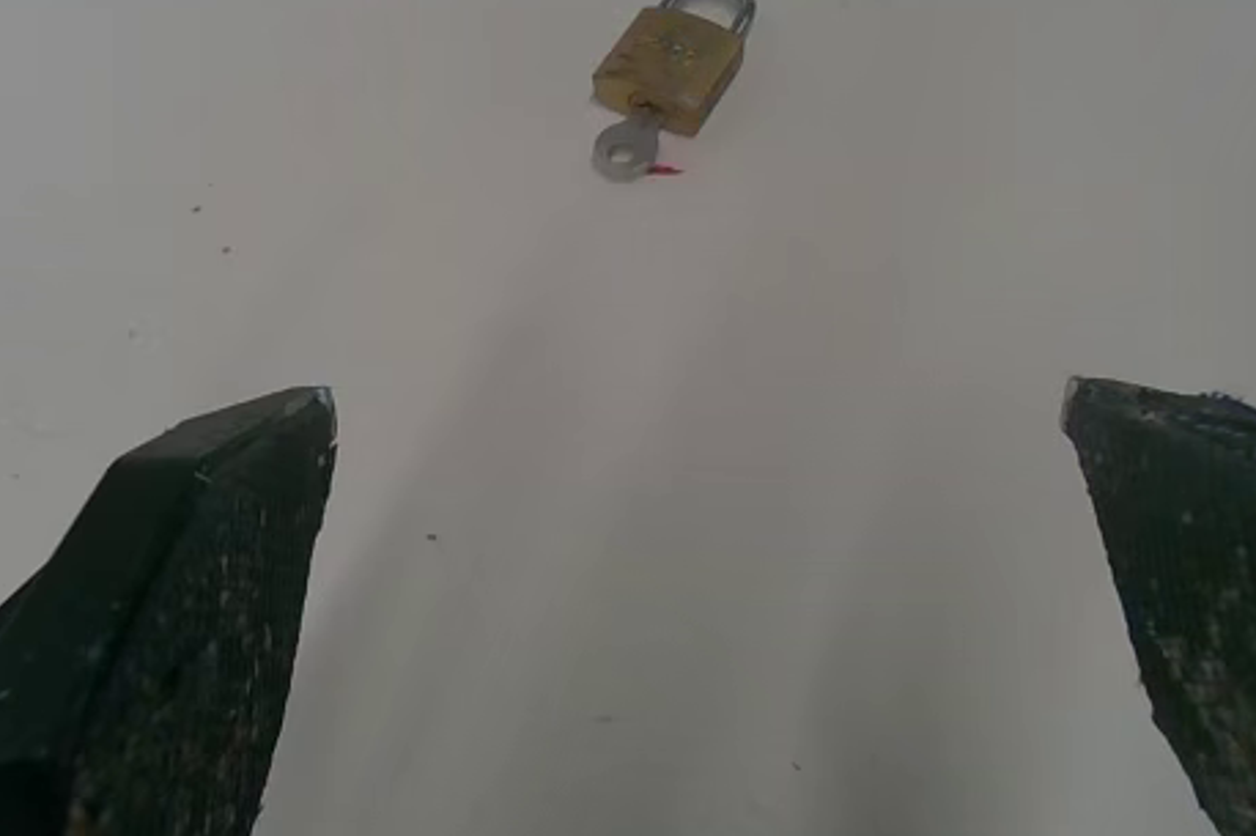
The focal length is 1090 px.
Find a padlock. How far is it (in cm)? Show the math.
Pixel: (670, 67)
Opposite edges: (637, 19), (731, 81)
Apparent span = sqrt((731 - 637)^2 + (81 - 19)^2) = 113 px
True span: about 2.3 cm
Depth = focal length * true span / apparent span = 1090 * 2.3 / 113 = 22.2 cm
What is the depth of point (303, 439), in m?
0.095
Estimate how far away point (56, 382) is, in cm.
18.8
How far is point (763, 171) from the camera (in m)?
0.211
